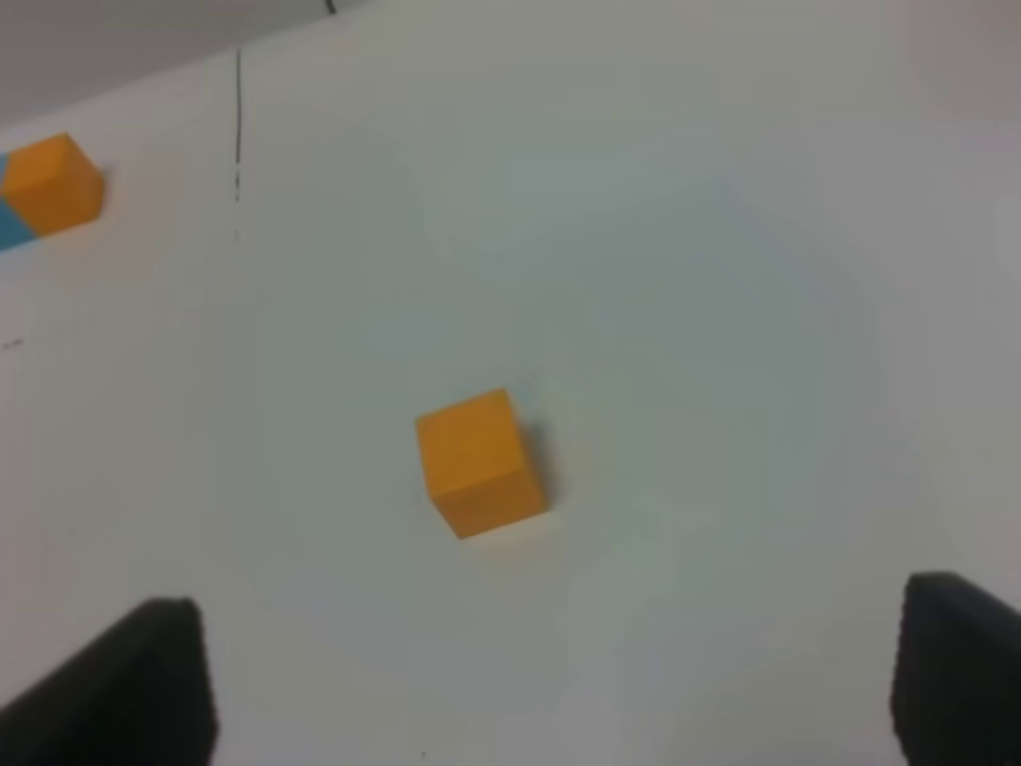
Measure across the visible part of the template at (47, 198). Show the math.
Real size ≈ 5.4 cm
Edge pixels: (30, 145), (58, 231)
Size in pixels = √((58 − 30)² + (231 − 145)²) = 90 px
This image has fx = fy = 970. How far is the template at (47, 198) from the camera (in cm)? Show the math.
Distance from the camera = focal length × real size ÷ size in pixels = 970 × 5.4 ÷ 90 = 58.2 cm
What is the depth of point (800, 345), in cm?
43.4
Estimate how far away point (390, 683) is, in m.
0.38
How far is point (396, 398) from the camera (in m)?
0.47
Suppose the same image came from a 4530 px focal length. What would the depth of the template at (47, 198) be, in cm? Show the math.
Distance from the camera = focal length × real size ÷ size in pixels = 4530 × 5.4 ÷ 90 = 271.8 cm
